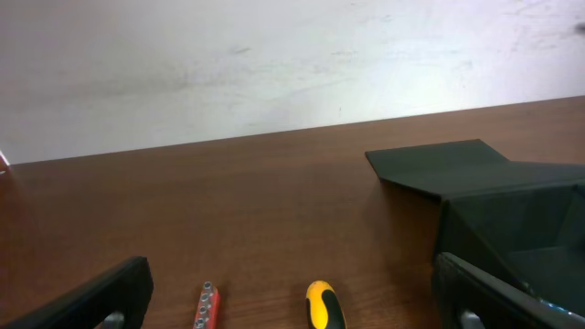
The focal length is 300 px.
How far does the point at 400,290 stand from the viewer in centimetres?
28.1

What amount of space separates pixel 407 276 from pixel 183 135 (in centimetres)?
51.3

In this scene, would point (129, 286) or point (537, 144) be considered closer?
point (129, 286)

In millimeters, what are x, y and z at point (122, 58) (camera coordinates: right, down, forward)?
(-318, -199, 545)

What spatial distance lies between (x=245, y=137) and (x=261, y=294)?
40.0 centimetres

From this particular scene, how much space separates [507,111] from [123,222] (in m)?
0.751

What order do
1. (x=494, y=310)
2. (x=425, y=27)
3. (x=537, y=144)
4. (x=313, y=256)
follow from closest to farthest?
(x=494, y=310), (x=313, y=256), (x=537, y=144), (x=425, y=27)

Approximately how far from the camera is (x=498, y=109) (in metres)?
0.641

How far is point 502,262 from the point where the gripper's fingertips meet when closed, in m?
0.183

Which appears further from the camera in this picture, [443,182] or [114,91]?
[114,91]

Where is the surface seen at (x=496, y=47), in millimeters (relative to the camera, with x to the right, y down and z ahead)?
(409, -238, 591)

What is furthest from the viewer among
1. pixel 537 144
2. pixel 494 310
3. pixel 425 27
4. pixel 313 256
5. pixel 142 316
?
pixel 425 27

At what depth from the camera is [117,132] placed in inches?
24.18

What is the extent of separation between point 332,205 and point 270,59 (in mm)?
319

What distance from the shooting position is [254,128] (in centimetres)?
63.7

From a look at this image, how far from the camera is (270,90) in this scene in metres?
0.598

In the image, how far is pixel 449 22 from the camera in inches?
22.05

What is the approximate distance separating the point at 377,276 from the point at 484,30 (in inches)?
21.59

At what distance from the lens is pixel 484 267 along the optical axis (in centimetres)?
21.8

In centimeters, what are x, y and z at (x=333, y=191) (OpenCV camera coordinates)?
(5.7, 3.8, 43.3)

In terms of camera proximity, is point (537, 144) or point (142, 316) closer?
point (142, 316)

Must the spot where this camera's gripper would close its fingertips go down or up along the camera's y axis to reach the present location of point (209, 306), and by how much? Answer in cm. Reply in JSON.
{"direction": "down", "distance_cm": 9.4}

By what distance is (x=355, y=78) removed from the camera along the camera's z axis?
60.0 cm

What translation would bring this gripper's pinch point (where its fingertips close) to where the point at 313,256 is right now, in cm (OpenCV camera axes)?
(2.2, 6.7, 23.4)

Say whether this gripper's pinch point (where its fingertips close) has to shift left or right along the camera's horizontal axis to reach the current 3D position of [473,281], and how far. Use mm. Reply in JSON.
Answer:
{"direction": "right", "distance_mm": 47}

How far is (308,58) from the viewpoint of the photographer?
0.572 meters

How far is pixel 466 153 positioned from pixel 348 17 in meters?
0.317
